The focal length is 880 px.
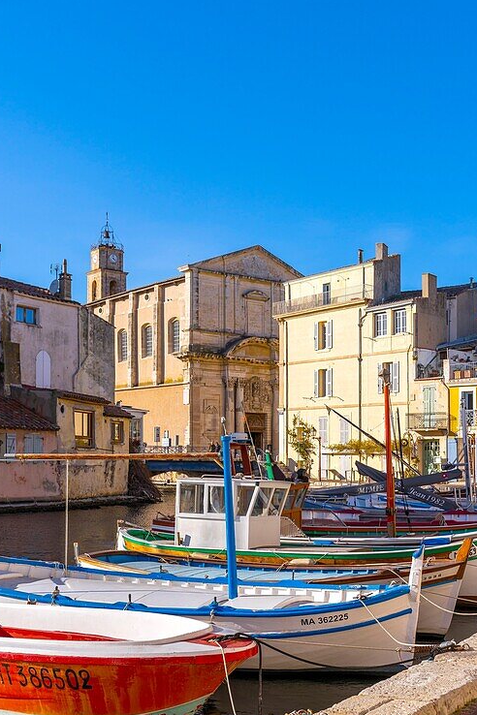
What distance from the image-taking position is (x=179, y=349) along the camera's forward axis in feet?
225

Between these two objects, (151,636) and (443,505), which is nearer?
(151,636)

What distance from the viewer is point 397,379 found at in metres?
48.8

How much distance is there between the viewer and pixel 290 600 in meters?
13.1

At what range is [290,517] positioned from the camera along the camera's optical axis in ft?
59.2

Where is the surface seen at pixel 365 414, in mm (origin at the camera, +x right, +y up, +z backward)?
(7334, -3292, -50687)

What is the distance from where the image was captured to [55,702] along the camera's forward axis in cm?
999

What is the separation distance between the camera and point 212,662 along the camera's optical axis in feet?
31.0

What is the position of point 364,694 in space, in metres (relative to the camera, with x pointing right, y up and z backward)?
(1.09, -2.91, -7.52)

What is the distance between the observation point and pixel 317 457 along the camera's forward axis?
174ft

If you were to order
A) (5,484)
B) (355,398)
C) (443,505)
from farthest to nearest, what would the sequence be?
(355,398)
(5,484)
(443,505)

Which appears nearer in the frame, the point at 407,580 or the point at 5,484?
the point at 407,580

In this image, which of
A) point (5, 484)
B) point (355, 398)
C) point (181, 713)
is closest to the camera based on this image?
point (181, 713)

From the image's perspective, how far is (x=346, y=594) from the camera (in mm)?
13292

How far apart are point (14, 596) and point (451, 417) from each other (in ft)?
110

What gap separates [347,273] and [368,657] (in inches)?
1685

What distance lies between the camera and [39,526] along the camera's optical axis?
112ft

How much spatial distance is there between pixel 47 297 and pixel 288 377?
16.7m

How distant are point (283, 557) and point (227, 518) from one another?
488 centimetres

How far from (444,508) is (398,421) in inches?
722

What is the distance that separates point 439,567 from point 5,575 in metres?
7.38

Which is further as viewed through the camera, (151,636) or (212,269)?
(212,269)

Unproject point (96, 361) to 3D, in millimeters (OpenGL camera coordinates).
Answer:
(-8224, -263, -51246)
